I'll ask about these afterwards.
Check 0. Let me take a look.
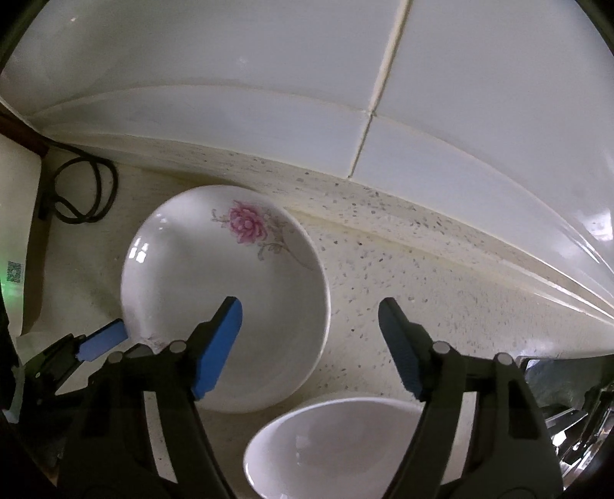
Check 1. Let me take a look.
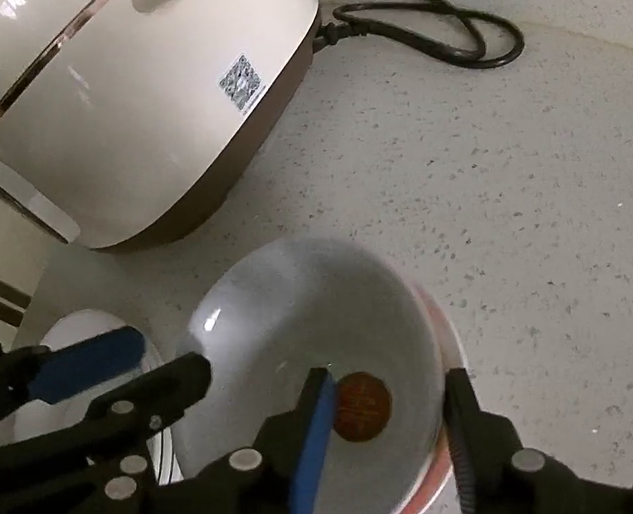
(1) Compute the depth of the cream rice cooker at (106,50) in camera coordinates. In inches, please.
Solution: About 6 inches from the camera.
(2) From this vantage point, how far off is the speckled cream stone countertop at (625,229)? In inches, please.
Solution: About 6 inches.
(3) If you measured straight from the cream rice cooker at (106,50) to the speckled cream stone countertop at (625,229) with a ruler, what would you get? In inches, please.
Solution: The distance is about 9 inches.
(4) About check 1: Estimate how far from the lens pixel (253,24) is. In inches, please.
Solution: It's about 8 inches away.
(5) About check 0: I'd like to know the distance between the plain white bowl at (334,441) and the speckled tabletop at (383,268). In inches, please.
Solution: Roughly 4 inches in a straight line.
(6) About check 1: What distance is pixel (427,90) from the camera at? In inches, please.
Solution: 9 inches or so.
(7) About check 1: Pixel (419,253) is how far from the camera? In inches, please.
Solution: Around 7 inches.
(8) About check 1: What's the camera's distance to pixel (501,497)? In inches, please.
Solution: Its depth is about 3 inches.
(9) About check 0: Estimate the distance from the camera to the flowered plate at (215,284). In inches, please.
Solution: The camera is 5 inches from the flowered plate at (215,284).
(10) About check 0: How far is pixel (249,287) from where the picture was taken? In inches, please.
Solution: 5 inches from the camera.
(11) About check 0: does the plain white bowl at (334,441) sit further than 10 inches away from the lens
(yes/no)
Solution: no
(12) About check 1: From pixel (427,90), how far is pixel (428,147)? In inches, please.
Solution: Best guess: 2 inches.
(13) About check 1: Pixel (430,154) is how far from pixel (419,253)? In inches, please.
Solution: That's roughly 2 inches.
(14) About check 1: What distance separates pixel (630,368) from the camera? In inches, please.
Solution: Looks like 5 inches.
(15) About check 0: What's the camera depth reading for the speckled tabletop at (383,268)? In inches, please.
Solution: I'd say 5 inches.
